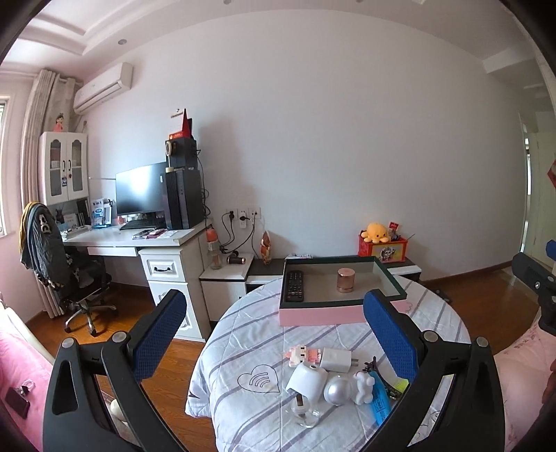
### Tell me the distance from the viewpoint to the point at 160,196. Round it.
142 centimeters

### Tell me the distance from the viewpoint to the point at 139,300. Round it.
167 centimeters

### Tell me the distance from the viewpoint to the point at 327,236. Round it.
156 centimeters

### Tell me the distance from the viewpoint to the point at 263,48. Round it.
125 centimeters

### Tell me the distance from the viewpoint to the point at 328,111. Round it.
135 centimeters

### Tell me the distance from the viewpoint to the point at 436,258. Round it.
154 centimeters

